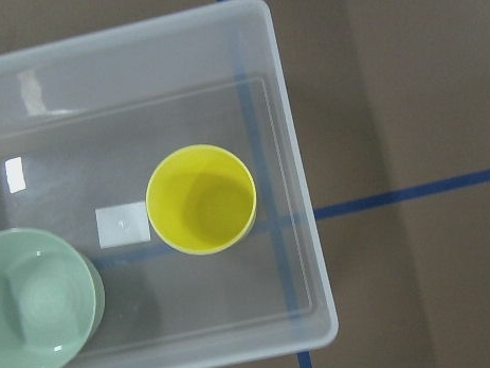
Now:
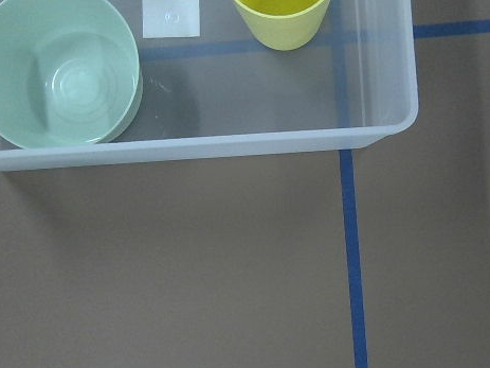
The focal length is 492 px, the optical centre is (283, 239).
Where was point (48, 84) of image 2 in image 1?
[20, 300]
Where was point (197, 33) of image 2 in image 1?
[148, 237]
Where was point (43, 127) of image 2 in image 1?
[21, 340]
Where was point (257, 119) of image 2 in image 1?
[212, 307]
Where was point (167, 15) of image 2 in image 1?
[120, 224]
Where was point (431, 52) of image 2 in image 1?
[361, 224]
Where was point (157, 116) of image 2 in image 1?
[121, 316]
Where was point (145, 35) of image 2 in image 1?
[102, 246]
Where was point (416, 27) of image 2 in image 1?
[344, 203]
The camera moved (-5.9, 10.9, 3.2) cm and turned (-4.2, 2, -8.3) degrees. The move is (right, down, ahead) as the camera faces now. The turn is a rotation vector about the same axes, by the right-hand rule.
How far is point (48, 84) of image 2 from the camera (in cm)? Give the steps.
In image 1: (20, 300)
Lens distortion: small
Corrected for the turn = (20, 300) rotated by (4.2, -2, 8.3) degrees = (-5, 224)
Disparity in y = 224 − 84 = 140 px
Pixels from centre = 224 − 239 = -15 px
Depth = (focal length × move down − pixels from centre × move ahead) ÷ disparity = (492 × 10.9 − (-15) × 3.2) ÷ 140 = (5362.8 − (-48)) ÷ 140 = 5410.8 ÷ 140 = 38.6 cm
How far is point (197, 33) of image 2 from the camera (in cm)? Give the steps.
In image 1: (148, 237)
Lens distortion: small
Corrected for the turn = (148, 237) rotated by (4.2, -2, 8.3) degrees = (133, 180)
Disparity in y = 180 − 33 = 147 px
Pixels from centre = 180 − 239 = -59 px
Depth = (focal length × move down − pixels from centre × move ahead) ÷ disparity = (492 × 10.9 − (-59) × 3.2) ÷ 147 = (5362.8 − (-188.8)) ÷ 147 = 5551.6 ÷ 147 = 37.8 cm
